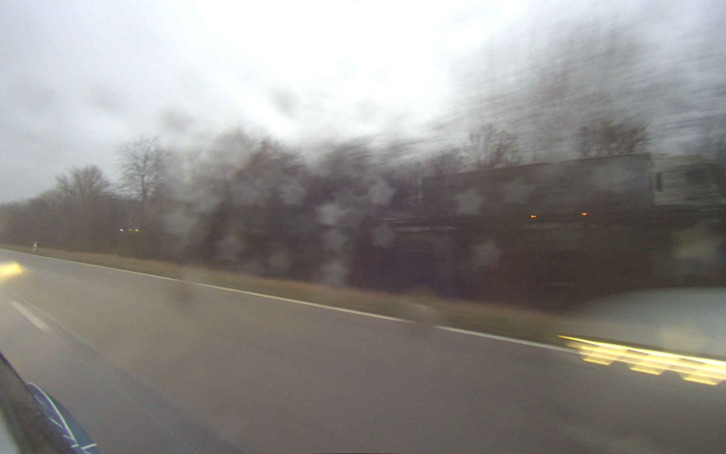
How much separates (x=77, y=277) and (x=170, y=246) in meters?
10.0

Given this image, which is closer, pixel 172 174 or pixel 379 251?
pixel 379 251

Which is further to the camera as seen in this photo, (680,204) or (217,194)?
(217,194)

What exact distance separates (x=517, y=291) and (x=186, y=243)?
18.5 metres

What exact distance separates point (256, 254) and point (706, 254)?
1359cm

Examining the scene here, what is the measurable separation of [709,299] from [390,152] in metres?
8.41

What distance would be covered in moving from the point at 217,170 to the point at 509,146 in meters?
19.0

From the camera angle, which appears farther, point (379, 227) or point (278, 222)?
point (278, 222)

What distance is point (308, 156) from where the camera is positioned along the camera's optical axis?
1563cm

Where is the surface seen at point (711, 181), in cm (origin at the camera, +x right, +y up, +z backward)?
(733, 90, -781)

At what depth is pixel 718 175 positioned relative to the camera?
758 centimetres

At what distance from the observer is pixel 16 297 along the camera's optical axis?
9264mm

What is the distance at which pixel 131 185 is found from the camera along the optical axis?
3955 centimetres

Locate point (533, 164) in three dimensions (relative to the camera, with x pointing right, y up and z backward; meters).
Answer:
(4.26, 1.44, -9.13)

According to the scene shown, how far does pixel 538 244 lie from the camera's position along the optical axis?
29.4 feet

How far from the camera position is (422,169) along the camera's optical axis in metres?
11.7

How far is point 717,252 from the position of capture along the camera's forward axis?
26.4 feet

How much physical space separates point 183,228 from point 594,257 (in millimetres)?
19969

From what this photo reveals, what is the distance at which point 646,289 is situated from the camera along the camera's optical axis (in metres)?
7.67

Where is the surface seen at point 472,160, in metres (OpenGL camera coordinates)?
(3.06, 1.69, -10.03)

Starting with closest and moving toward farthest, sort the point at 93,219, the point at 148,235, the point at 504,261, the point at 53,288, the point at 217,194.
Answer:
the point at 504,261
the point at 53,288
the point at 217,194
the point at 148,235
the point at 93,219

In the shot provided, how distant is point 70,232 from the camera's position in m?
37.6

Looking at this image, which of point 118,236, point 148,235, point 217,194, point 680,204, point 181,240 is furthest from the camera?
point 118,236
